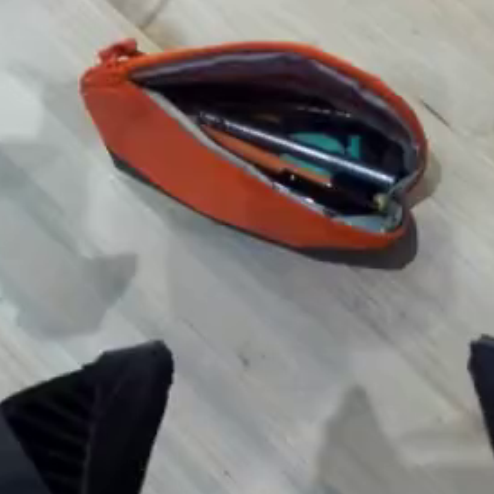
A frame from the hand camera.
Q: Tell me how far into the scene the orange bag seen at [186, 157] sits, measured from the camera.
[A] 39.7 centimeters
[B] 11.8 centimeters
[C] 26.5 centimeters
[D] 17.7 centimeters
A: A
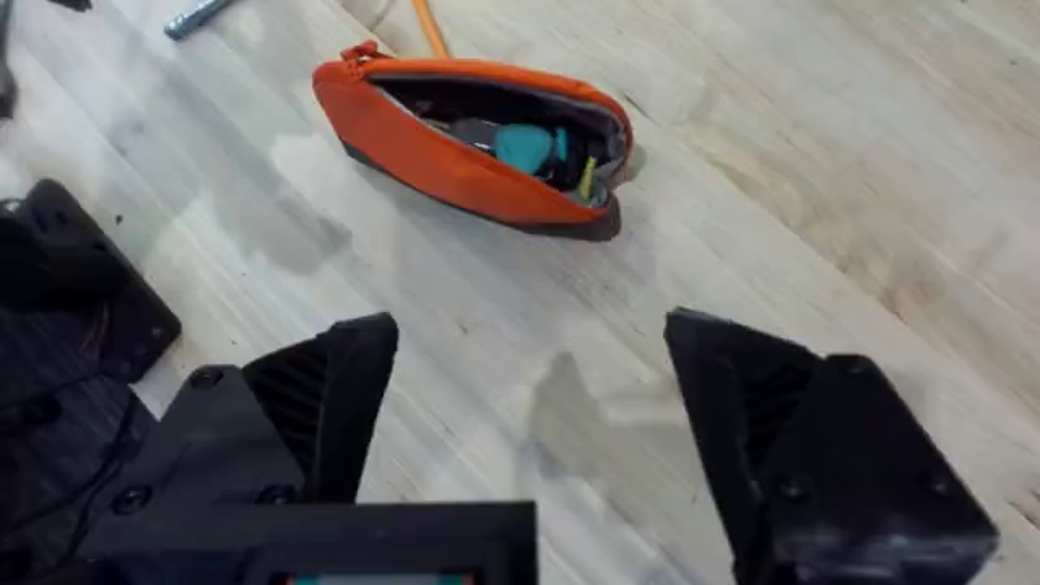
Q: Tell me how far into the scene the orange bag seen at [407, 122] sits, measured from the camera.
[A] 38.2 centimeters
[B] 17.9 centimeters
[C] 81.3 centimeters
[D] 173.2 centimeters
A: A
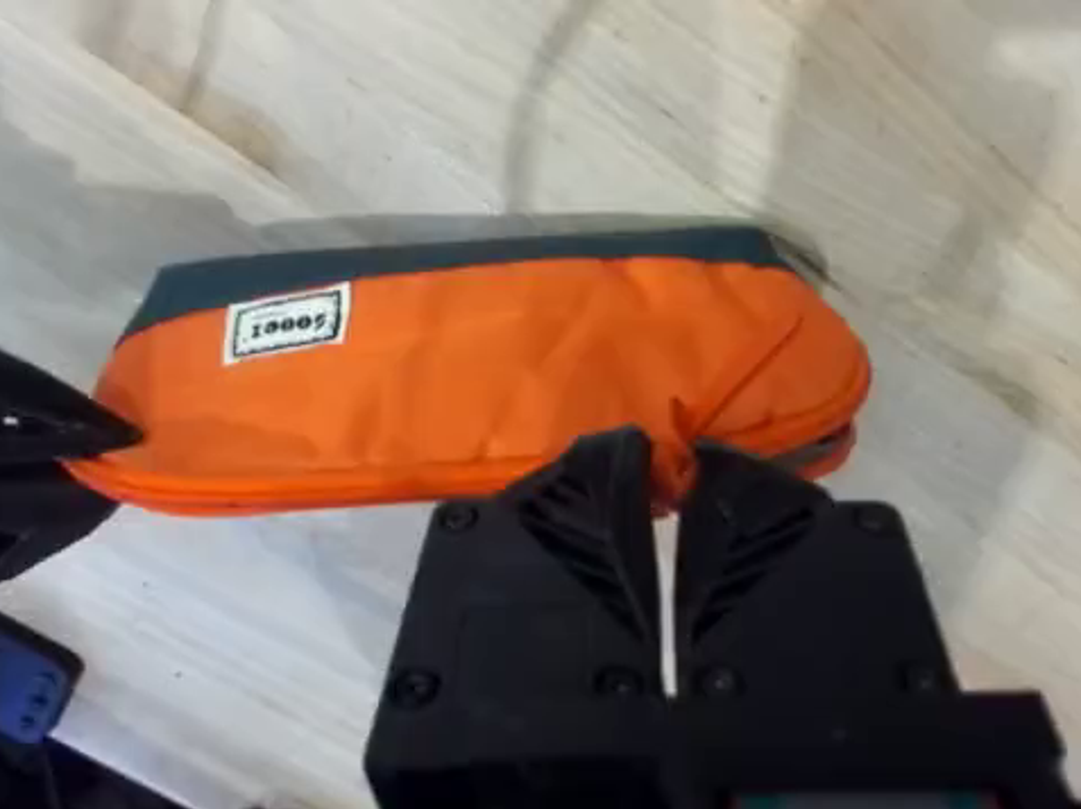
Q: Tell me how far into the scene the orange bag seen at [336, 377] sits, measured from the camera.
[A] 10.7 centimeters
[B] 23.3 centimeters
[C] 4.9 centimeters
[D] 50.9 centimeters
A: B
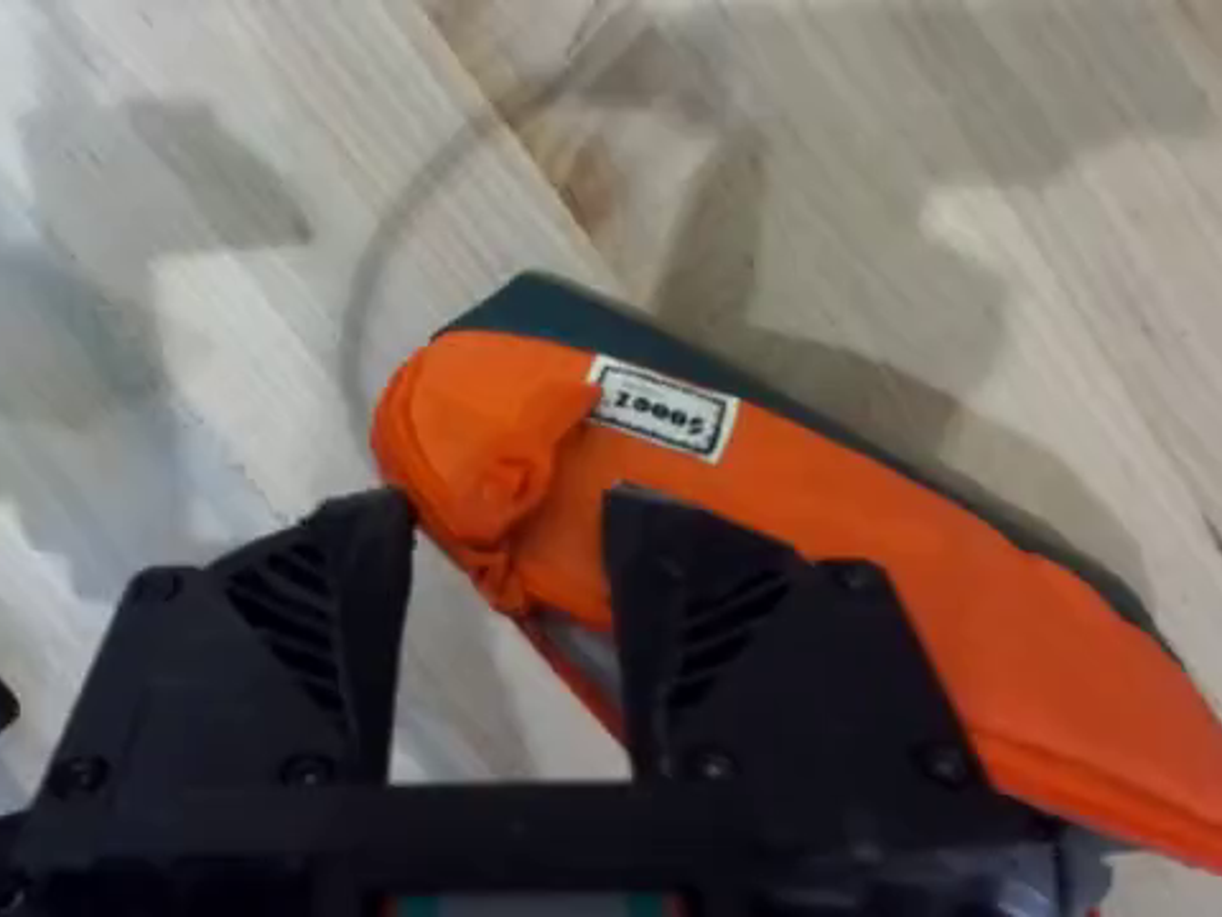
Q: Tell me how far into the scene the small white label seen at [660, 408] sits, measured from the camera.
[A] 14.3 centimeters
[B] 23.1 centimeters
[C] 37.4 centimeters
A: B
